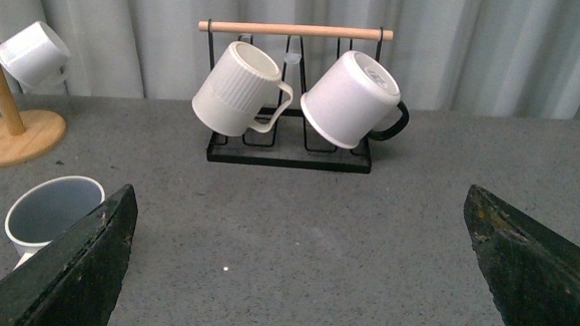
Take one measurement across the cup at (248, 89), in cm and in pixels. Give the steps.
Actual size ≈ 11.5 cm
Endpoints: (220, 132), (270, 58)
Size in the image = √((270 - 220)² + (132 - 58)²) = 89 px
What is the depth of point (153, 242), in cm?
43.6
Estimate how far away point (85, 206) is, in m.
0.388
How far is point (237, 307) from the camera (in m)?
0.371
